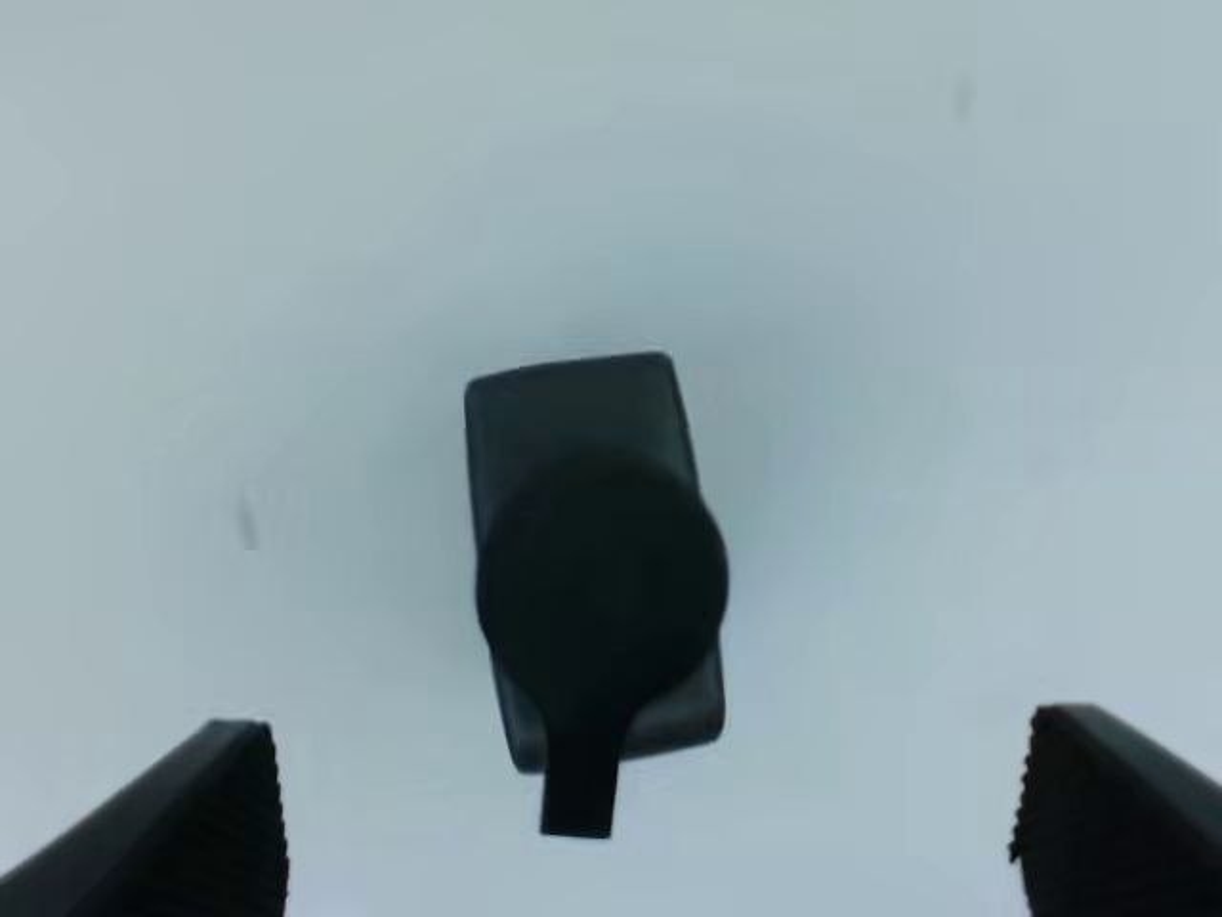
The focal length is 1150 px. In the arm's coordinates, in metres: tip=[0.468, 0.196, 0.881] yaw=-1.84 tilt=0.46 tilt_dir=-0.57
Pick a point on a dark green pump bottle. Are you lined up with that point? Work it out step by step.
Dark green pump bottle: pixel (594, 556)
Where the gripper would land: (627, 720)
Offset right in the image ≈ -0.004 m
Offset up in the image ≈ 0.020 m
Image right, in the arm's axes = (cos(yaw), sin(yaw)) = (cos(-1.84), sin(-1.84)) = (-0.266, -0.964)
Image up, in the arm's axes = (-sin(yaw), cos(yaw)) = (0.964, -0.266)
Move = offset right × image right + offset up × image up = -0.004 × (-0.266, -0.964) + 0.020 × (0.964, -0.266) = (0.020, -0.001) m
Goal = tip + move = (0.468, 0.196) + (0.020, -0.001) = (0.488, 0.195) m
Distance to move = √(0.020² + (-0.001)²) = 0.02002 m
Lined up (within 0.02 m)? 0.02002 ≥ 0.02, so no
